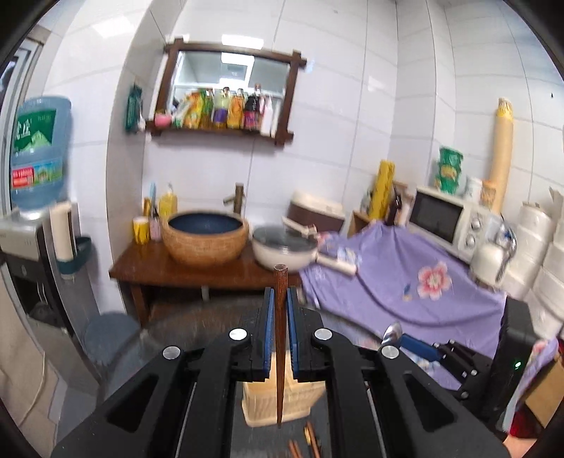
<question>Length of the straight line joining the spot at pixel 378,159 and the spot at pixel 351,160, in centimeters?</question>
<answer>22.2</answer>
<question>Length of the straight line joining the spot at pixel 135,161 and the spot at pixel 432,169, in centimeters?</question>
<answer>155.7</answer>
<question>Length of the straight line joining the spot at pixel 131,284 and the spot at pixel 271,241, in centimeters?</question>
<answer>60.9</answer>
